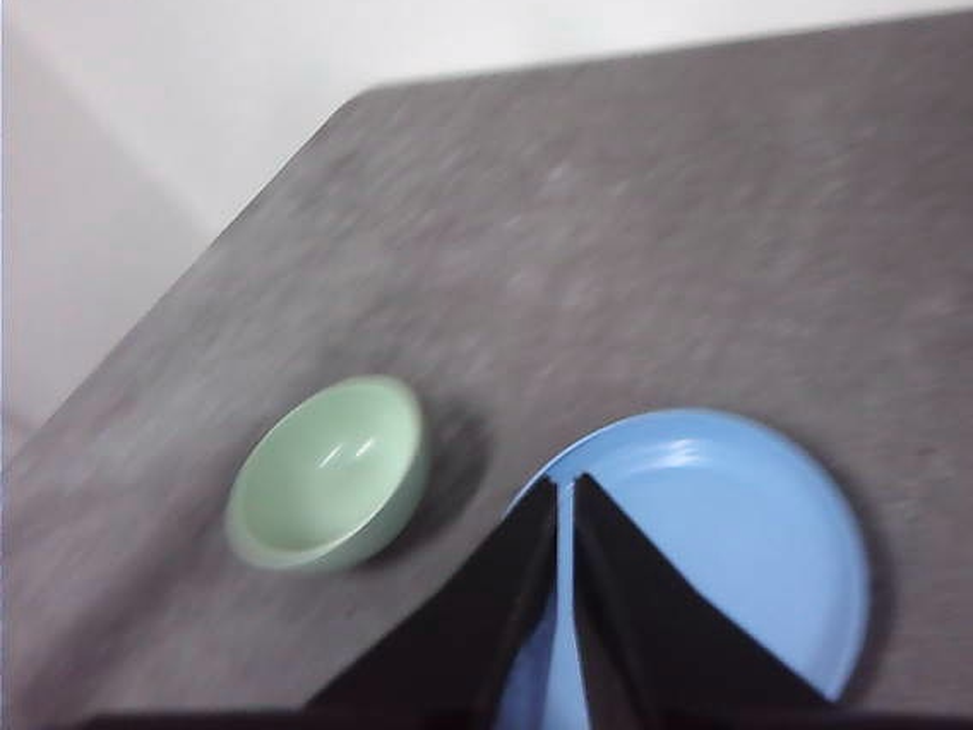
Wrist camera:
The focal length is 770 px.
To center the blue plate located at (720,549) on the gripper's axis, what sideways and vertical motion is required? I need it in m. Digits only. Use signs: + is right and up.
[0.083, -0.191]
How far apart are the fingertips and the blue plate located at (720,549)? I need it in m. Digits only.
0.313
